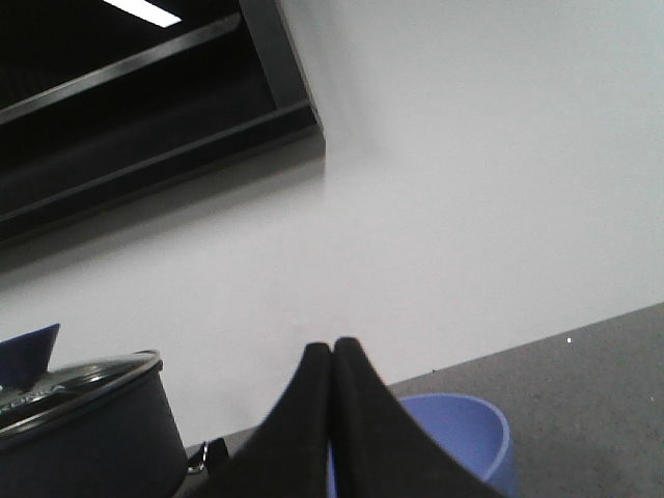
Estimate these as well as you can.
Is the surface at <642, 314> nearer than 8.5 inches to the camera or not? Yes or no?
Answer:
no
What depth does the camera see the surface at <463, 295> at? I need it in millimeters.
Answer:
roughly 584 millimeters
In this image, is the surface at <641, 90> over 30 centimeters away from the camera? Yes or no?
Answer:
yes
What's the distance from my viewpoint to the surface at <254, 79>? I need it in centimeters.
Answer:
roughly 59.2 centimeters
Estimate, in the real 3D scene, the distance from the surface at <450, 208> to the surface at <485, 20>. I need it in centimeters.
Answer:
roughly 21.1 centimeters
